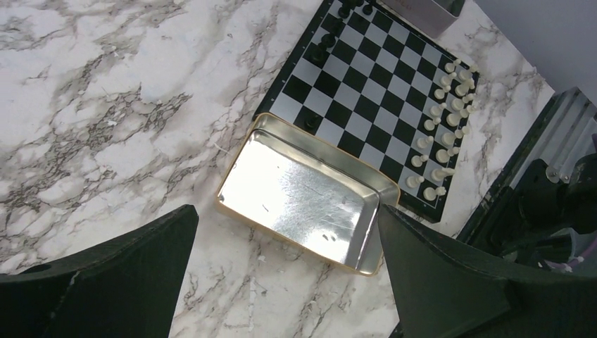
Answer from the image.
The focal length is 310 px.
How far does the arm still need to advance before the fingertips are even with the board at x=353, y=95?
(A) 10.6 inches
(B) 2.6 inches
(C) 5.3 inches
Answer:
A
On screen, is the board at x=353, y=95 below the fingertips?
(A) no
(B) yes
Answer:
A
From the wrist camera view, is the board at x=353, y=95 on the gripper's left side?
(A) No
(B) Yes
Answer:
A
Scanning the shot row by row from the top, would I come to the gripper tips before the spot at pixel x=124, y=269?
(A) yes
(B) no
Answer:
A
